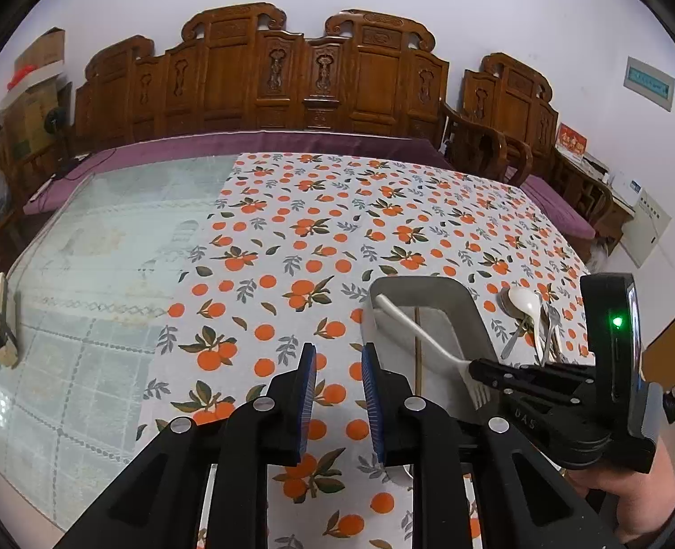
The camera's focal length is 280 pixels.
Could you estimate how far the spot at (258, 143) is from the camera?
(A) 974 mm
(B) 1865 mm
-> A
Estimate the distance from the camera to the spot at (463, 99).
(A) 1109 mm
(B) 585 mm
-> A
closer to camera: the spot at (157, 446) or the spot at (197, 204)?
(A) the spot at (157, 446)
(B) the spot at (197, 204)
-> A
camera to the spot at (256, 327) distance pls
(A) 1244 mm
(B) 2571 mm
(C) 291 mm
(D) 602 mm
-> C
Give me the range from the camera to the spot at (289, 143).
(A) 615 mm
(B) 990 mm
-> B
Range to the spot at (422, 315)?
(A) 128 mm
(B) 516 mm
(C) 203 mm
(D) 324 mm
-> D
